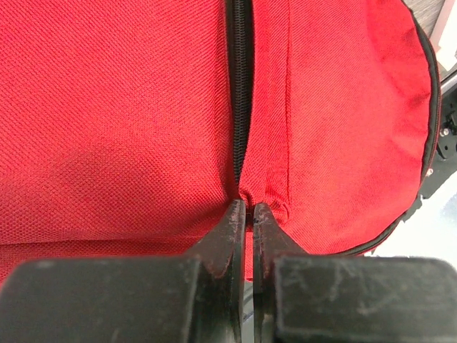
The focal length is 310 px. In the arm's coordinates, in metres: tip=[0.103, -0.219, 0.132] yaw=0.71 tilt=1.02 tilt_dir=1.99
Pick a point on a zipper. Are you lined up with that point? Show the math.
Zipper: at (236, 32)
Spot straight below the gripper: (246, 210)
Error right in the image ≈ -0.008 m
Error up in the image ≈ 0.087 m
Image right, in the arm's axes = (cos(yaw), sin(yaw)) = (cos(0.71), sin(0.71)) = (0.758, 0.652)
Image up, in the arm's axes = (-sin(yaw), cos(yaw)) = (-0.652, 0.758)
Move = error right * image right + error up * image up = -0.008 * (0.758, 0.652) + 0.087 * (-0.652, 0.758) = (-0.063, 0.061) m
Target = tip + move = (0.103, -0.219) + (-0.063, 0.061) = (0.040, -0.158) m
Distance to move = sqrt((-0.063)^2 + 0.061^2) = 0.088 m
Lined up (within 0.02 m)? 0.088 >= 0.02, so no
